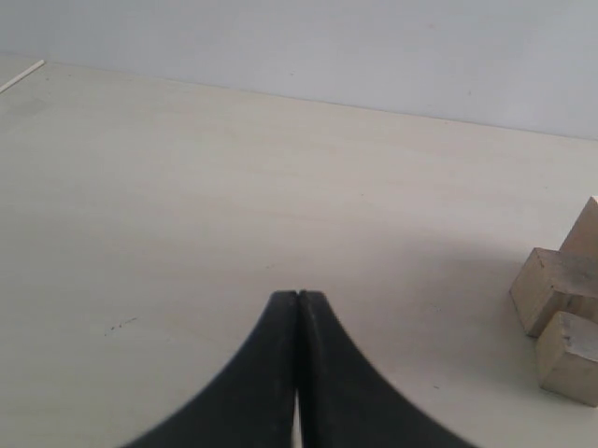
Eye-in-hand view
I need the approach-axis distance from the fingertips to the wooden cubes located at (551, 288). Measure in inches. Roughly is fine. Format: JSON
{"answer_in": 7}

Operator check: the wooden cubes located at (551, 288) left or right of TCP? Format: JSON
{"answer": "right"}

